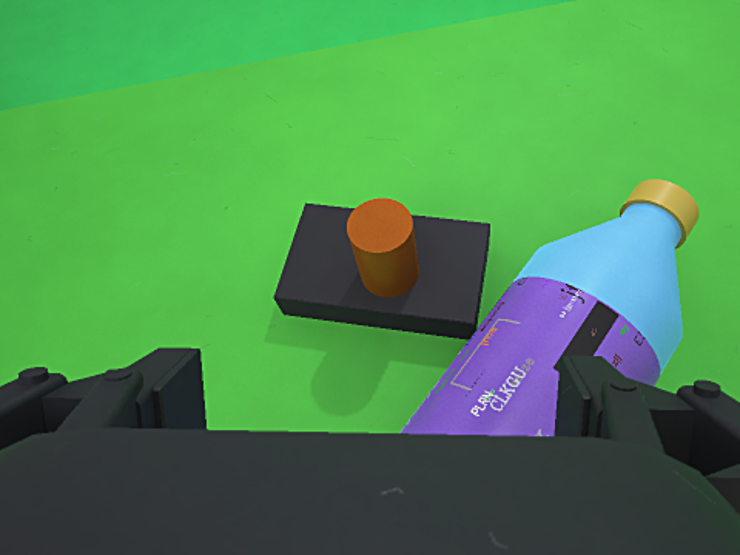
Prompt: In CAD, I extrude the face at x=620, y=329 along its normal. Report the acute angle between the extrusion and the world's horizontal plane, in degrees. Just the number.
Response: 66

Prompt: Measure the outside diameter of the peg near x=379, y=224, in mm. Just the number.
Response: 27

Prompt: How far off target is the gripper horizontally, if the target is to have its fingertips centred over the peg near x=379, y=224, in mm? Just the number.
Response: 98

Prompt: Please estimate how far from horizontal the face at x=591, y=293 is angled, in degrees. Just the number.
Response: 3

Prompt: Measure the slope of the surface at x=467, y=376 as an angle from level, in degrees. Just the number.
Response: 39

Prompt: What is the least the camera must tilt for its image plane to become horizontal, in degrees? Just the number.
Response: 31

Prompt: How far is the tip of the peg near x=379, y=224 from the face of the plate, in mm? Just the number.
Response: 37

